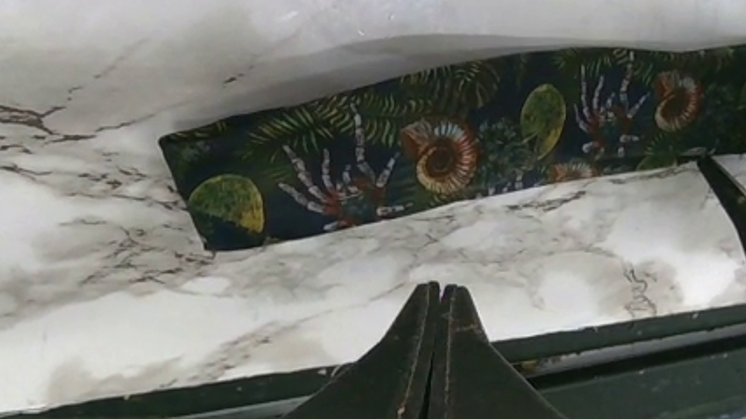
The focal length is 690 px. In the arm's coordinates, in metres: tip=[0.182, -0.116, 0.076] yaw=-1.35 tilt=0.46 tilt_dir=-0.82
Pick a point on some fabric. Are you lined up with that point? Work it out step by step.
Fabric: at (408, 144)
Spot straight below the gripper: (369, 173)
Gap right in the picture ≈ 0.012 m
Gap up in the picture ≈ 0.005 m
Picture right, in the arm's axes = (cos(yaw), sin(yaw)) = (cos(-1.35), sin(-1.35)) = (0.219, -0.976)
Picture up, in the arm's axes = (-sin(yaw), cos(yaw)) = (0.976, 0.219)
Move = gap right × picture right + gap up × picture up = 0.012 × (0.219, -0.976) + 0.005 × (0.976, 0.219) = (0.008, -0.011) m
Target = tip + move = (0.182, -0.116) + (0.008, -0.011) = (0.190, -0.127) m
Length of the move = √(0.008² + (-0.011)²) = 0.014 m
Lined up (within 0.02 m)? 0.014 < 0.02, so yes
